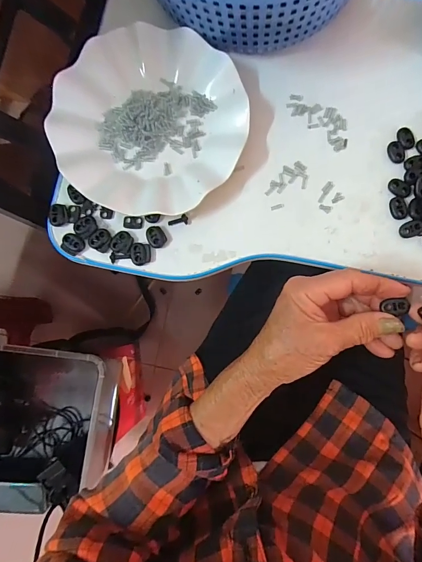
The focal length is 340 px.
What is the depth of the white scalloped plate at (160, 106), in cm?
32.4
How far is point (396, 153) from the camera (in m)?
0.33
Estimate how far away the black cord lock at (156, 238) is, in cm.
32.0
